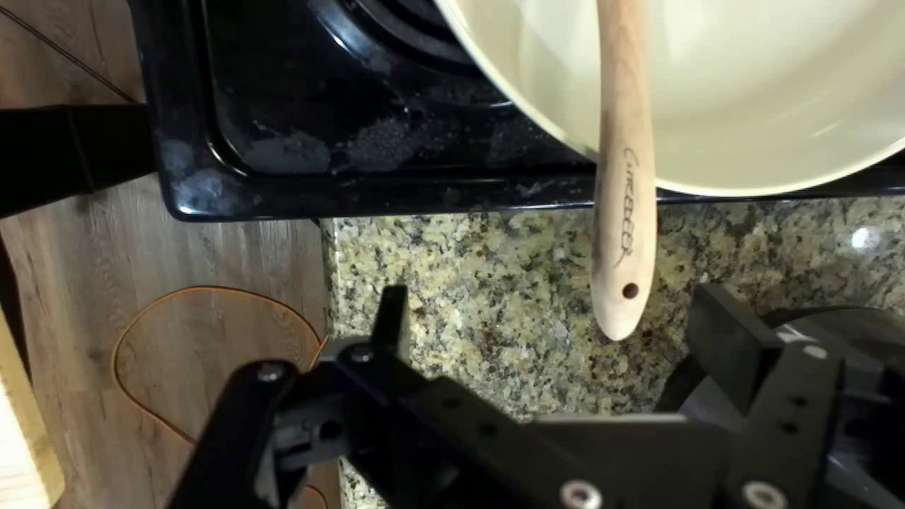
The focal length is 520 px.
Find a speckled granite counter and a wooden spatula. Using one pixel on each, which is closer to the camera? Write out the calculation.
Speckled granite counter: pixel (494, 304), depth ≈ 34.2 cm
Wooden spatula: pixel (624, 177), depth ≈ 17.9 cm
Comparison: 17.9 < 34.2
Closer: wooden spatula
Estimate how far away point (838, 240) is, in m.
0.36
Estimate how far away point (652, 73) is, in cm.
24.1
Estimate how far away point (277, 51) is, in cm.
23.4
